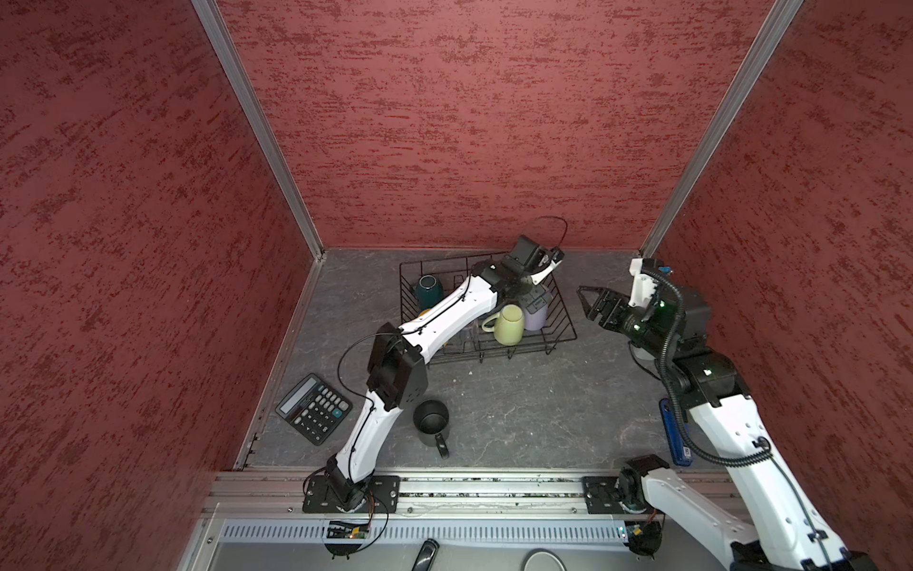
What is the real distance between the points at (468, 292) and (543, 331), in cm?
47.5
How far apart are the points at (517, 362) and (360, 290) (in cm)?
55.2
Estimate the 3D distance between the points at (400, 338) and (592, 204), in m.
0.842
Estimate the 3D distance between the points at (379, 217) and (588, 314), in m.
0.799
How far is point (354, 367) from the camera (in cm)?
95.0
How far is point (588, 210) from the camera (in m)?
1.141
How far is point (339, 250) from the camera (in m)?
1.238
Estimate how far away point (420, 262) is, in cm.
104.9
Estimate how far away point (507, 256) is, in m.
0.692
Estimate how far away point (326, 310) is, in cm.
107.2
